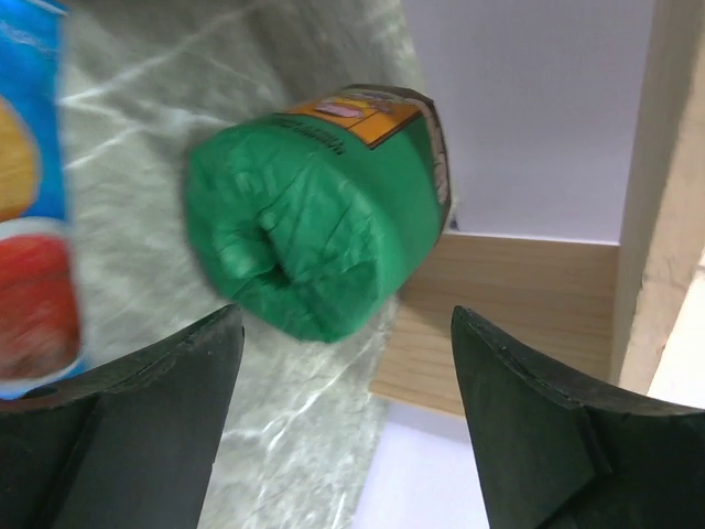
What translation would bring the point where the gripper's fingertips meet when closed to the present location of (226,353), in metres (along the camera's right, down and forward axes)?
(-0.036, 0.009, -0.018)

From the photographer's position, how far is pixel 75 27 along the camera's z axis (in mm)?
167

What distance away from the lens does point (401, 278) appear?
209 millimetres

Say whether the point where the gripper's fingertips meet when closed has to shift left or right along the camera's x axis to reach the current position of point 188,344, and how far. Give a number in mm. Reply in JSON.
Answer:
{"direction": "left", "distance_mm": 37}

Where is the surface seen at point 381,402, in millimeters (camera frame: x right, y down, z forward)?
(22, 146, 451)

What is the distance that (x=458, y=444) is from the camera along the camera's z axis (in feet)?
1.538

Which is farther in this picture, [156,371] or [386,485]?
[386,485]

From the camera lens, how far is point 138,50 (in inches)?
7.47

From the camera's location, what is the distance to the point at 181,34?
20.7 centimetres

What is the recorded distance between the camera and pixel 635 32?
36.7 cm

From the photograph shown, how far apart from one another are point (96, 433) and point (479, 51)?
18.13 inches

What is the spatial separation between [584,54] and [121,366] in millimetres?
453

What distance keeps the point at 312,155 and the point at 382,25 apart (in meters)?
0.264

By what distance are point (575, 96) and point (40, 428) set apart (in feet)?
1.602

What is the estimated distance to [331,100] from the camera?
216 mm

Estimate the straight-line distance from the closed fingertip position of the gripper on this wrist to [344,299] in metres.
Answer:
0.046

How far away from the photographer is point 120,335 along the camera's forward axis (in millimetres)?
196

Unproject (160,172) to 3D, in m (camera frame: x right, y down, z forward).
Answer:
(-0.096, -0.043, 0.205)

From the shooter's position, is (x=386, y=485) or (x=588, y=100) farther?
(x=386, y=485)

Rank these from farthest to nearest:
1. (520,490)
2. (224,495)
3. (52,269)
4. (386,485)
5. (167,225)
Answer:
(386,485), (224,495), (167,225), (52,269), (520,490)

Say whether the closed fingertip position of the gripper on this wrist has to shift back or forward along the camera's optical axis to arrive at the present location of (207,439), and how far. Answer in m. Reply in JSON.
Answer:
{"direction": "back", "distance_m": 0.033}

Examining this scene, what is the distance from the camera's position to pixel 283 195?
0.579 feet

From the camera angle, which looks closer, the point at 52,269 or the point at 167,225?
the point at 52,269

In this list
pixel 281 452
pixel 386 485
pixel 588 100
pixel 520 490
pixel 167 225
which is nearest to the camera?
pixel 520 490

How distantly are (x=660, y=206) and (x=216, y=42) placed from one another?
8.51 inches

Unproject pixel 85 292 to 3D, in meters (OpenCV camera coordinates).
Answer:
(-0.116, 0.013, 0.180)

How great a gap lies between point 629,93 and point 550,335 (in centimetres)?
24.3
